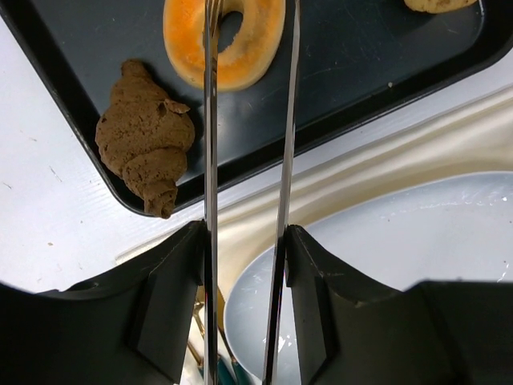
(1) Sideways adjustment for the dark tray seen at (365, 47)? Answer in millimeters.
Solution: 91 millimeters to the right
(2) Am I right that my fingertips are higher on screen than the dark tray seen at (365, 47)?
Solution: no
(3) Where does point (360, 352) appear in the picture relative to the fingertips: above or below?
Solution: below
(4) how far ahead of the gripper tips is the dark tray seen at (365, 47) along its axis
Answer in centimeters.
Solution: 16.5 centimeters
